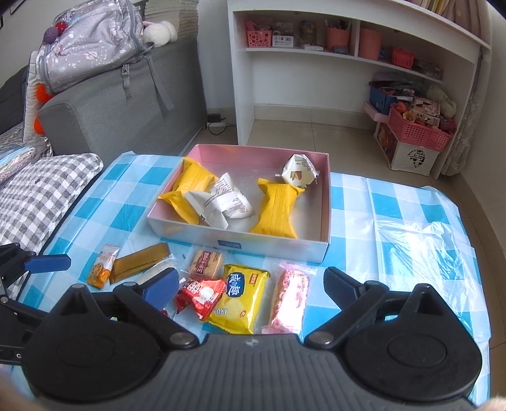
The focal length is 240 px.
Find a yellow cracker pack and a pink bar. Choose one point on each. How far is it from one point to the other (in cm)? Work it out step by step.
Yellow cracker pack: pixel (240, 297), depth: about 25.0 cm
Pink bar: pixel (289, 299), depth: about 24.5 cm
Offset in the image plane: about 5.4 cm
Depth offset = 25.0 - 24.5 = 0.5 cm
Straight-line distance = sqrt(offset in the image plane^2 + depth offset^2) = sqrt(5.4^2 + 0.5^2) = 5.4 cm
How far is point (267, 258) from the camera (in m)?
0.313
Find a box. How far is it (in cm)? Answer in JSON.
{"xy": [284, 250], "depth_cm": 29.4}
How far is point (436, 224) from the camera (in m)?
0.326
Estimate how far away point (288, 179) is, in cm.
36.0
